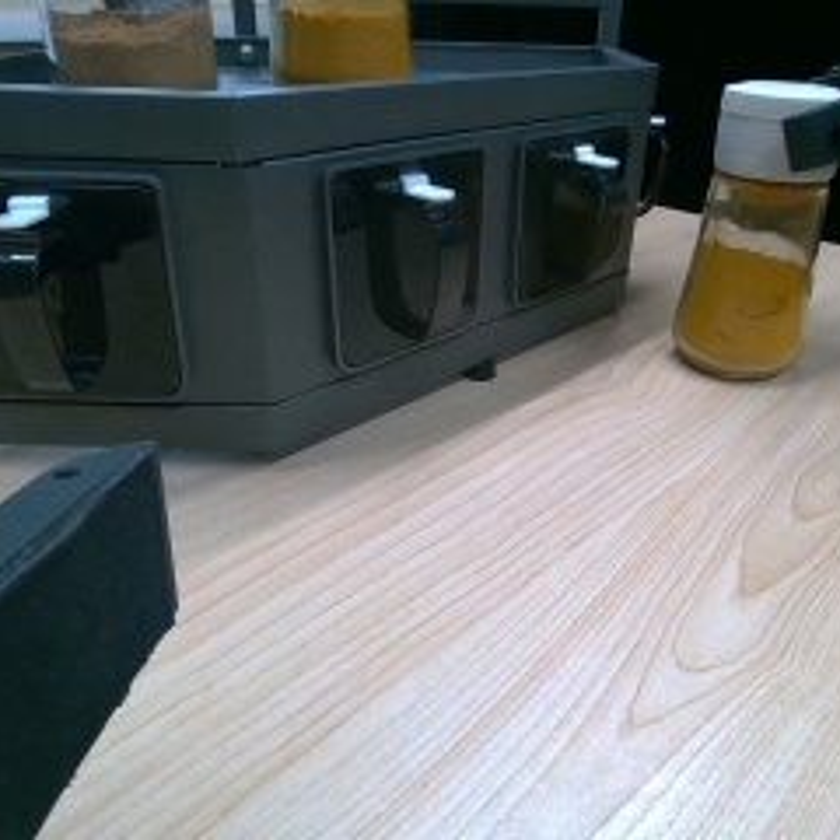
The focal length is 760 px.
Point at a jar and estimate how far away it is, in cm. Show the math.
Position in the image: (747, 295)
Endpoints: (706, 220), (816, 238)
Apparent span = sqrt((816 - 706)**2 + (238 - 220)**2) = 111 px
Physical span ~ 5.2 cm
Distance from the camera = focal length * physical span / apparent span = 760 * 5.2 / 111 = 35.6 cm
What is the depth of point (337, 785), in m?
0.182
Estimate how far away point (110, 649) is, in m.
0.080
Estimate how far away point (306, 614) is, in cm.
23.8
